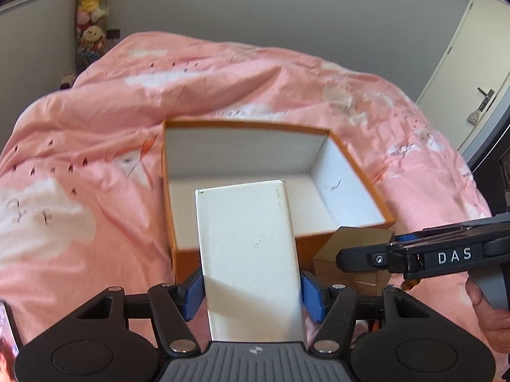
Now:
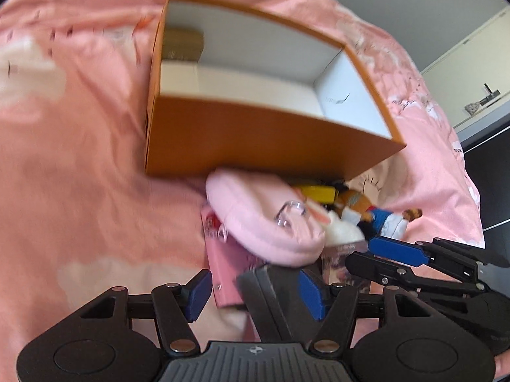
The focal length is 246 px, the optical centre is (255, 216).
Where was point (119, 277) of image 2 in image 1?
hidden
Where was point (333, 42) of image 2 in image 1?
[317, 131]
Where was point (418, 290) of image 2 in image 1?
hidden
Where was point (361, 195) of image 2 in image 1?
hidden
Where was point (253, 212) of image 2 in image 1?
hidden
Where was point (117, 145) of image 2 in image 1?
[149, 272]
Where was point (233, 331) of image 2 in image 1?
out of view
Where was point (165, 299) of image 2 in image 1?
on the gripper
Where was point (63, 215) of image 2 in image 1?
hidden
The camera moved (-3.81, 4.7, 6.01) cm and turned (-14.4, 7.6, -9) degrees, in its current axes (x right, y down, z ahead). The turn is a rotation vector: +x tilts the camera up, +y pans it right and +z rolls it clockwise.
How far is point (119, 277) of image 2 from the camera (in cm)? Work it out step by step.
Same point in image 1: hidden, so can't triangulate
Estimated depth ~ 15.3 cm
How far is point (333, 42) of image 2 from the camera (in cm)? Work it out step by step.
Same point in image 1: (317, 131)
Lens distortion: too large to triangulate
Estimated depth ~ 30.6 cm
